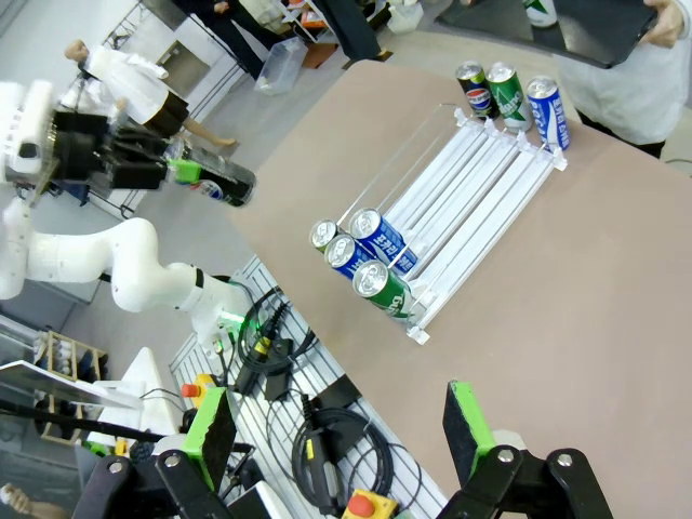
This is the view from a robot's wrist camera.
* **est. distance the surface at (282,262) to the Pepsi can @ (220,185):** 415 mm
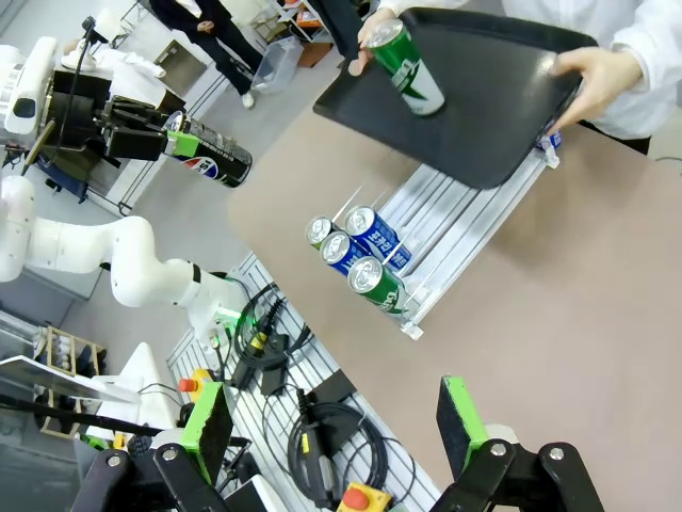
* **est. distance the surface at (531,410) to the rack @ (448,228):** 317 mm
